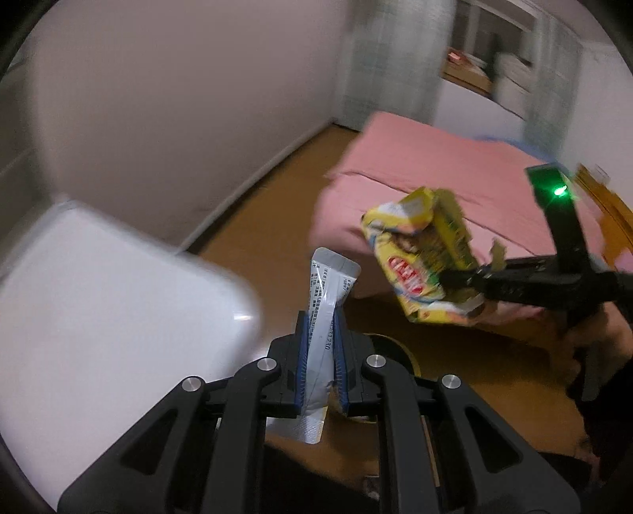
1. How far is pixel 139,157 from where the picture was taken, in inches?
22.3 inches.
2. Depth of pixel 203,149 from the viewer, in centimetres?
86.0 centimetres.
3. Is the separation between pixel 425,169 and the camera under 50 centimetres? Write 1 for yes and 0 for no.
0
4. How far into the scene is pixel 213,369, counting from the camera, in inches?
5.7 inches.
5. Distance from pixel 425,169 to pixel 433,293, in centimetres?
100.0 centimetres.
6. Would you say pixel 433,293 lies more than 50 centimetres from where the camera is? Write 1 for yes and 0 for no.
0
